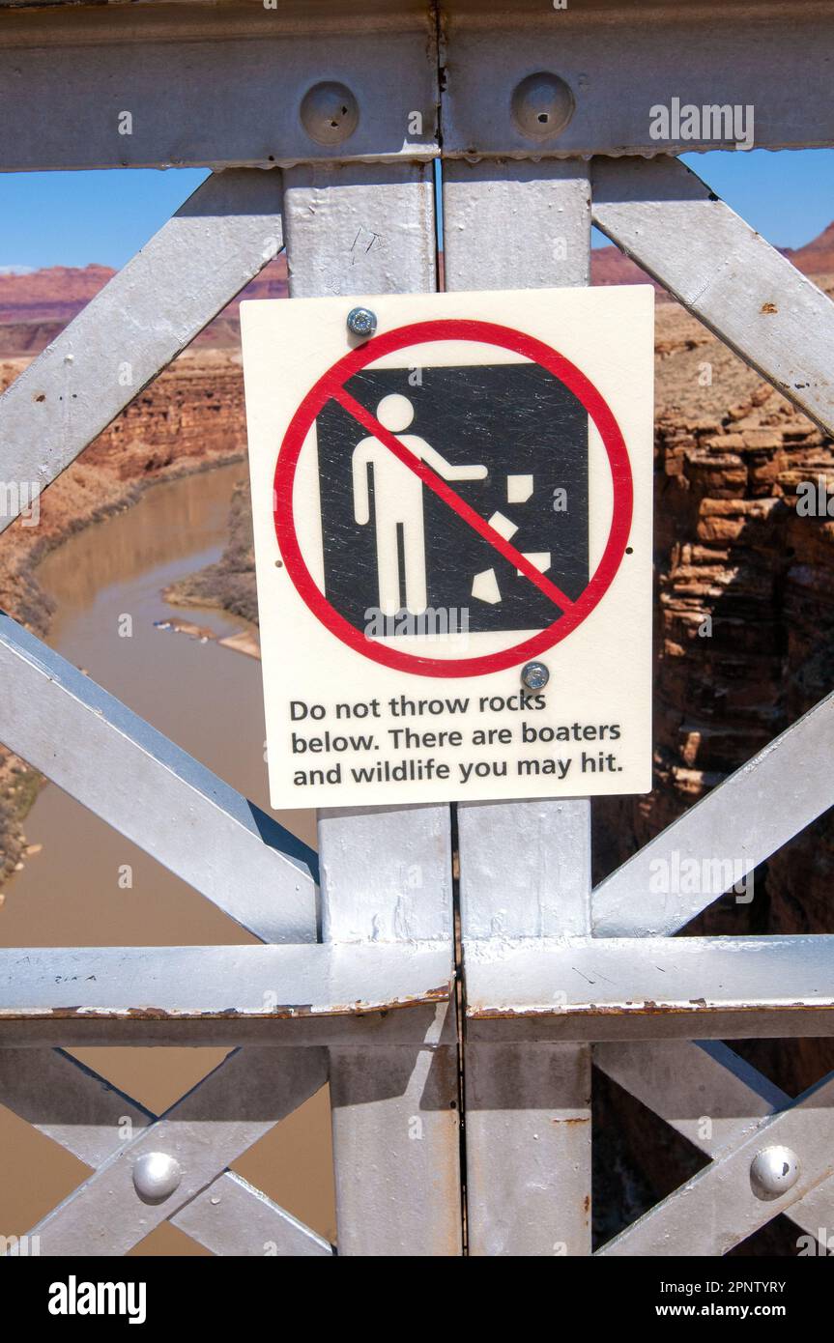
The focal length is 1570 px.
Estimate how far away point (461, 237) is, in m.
0.897
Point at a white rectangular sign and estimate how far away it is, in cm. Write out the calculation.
Pixel: (454, 543)
Endpoints: (450, 796), (458, 293)
Size in the image = √((458 - 450)² + (796 - 293)²) = 503 px
True size ≈ 29.5 cm
Depth = focal length × true size / size in the image = 1570 × 29.5 / 503 = 92.1 cm
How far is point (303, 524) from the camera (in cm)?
91.9
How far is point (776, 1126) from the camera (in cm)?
98.6
